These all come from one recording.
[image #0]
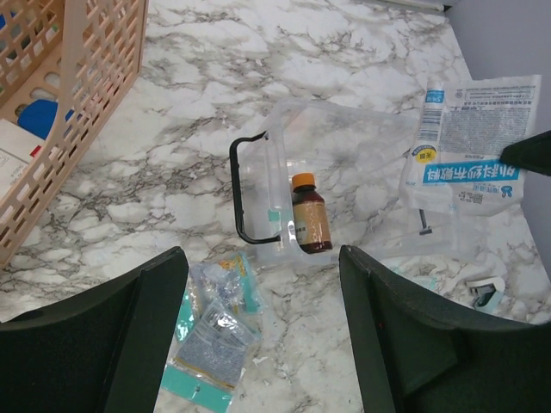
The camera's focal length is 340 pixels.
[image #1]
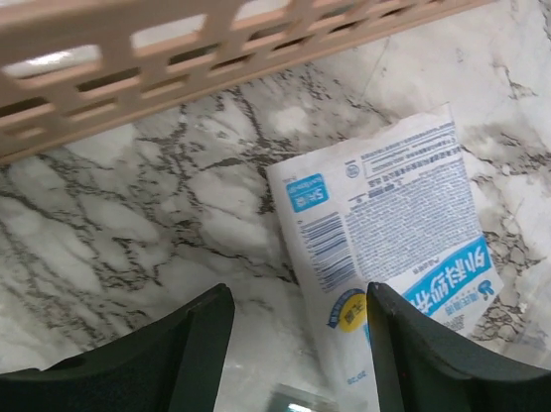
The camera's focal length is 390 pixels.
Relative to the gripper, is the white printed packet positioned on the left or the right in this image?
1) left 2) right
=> 2
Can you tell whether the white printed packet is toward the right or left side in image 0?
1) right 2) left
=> 1
